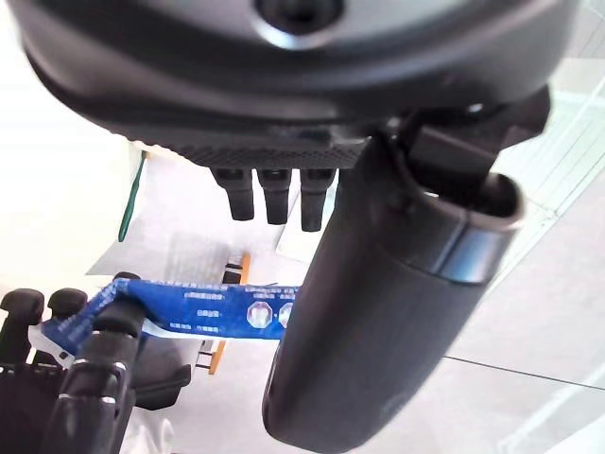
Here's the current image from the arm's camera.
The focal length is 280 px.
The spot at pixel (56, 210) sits 0.337 m from the camera.
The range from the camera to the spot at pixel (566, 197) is 0.734 m.
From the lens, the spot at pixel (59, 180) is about 0.323 m away.
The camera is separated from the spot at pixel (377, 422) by 0.075 m.
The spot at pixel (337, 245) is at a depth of 0.063 m.
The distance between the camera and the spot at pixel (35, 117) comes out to 0.348 m.
